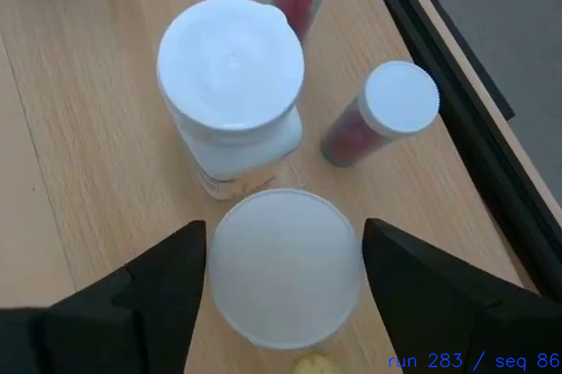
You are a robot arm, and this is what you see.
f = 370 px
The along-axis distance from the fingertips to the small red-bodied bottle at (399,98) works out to 1.3 inches.
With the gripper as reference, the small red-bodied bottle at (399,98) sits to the right.
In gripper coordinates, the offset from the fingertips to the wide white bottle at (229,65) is 0.7 inches to the left, 1.9 inches up and 0.1 inches forward.
